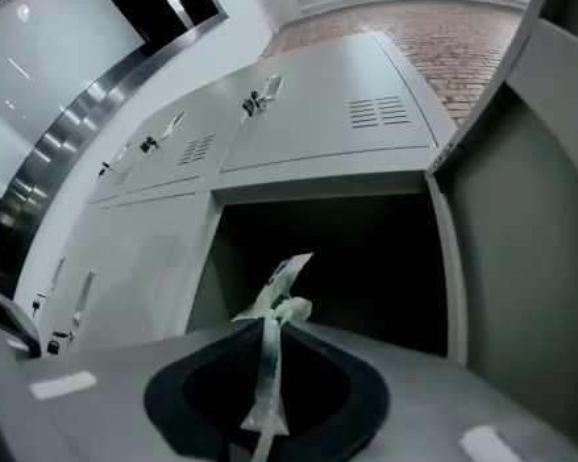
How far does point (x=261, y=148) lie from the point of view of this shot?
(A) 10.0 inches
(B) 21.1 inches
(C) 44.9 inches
A
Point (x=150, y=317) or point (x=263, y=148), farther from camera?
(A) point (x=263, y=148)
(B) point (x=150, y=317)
A
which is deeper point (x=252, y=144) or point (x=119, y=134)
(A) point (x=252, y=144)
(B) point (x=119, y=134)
B
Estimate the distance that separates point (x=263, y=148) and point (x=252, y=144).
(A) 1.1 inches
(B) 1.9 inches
A
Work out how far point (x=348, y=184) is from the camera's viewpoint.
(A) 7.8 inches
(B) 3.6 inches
A
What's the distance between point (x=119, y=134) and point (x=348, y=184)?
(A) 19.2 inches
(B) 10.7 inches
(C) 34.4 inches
C
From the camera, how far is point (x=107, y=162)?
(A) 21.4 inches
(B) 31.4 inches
A
